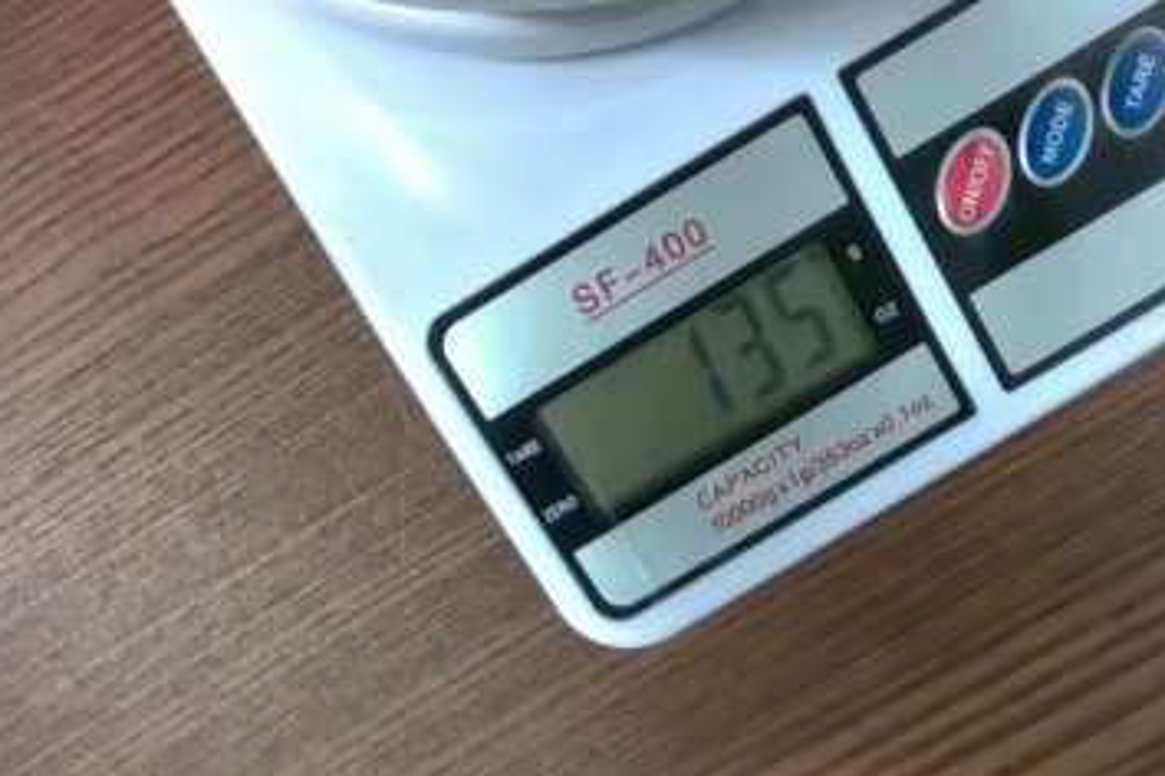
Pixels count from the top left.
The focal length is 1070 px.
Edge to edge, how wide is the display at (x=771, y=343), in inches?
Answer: 0.8in
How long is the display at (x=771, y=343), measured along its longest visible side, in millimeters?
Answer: 50mm
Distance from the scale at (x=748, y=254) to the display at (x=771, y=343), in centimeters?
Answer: 1.4cm
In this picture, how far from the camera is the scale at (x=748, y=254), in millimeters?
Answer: 161mm
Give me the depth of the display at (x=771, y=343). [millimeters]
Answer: 164mm
